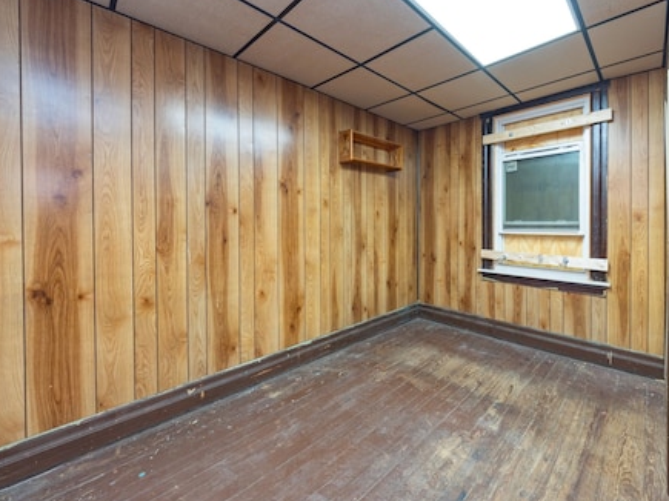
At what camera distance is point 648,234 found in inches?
78.4

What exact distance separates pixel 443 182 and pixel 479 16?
1.96 meters

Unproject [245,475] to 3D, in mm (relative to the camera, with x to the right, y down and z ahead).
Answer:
(-364, 1005, 1583)

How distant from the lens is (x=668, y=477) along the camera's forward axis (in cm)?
116

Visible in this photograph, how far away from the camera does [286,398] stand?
2205 millimetres

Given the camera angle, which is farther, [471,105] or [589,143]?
[471,105]

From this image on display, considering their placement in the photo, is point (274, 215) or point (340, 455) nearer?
point (340, 455)

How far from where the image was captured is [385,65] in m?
2.12

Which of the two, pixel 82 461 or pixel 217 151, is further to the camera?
pixel 217 151

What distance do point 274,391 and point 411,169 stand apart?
262 centimetres

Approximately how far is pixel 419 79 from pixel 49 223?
2.34 meters

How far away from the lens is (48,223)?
1.75 metres

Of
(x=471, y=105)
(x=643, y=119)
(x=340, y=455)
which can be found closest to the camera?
(x=340, y=455)

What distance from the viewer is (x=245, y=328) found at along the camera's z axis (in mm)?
2395

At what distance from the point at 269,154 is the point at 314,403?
1739mm

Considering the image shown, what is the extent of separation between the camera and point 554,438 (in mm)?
1550

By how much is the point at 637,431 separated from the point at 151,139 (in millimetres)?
3137

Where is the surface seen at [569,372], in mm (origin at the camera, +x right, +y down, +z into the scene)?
(1804, 923, 2192)

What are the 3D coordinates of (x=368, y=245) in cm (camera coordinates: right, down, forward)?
(39, -7, 321)

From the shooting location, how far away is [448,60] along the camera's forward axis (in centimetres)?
198

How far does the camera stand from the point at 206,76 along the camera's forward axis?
213cm

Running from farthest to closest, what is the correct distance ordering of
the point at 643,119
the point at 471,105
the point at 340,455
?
the point at 471,105, the point at 643,119, the point at 340,455

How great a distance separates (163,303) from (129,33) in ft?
4.88
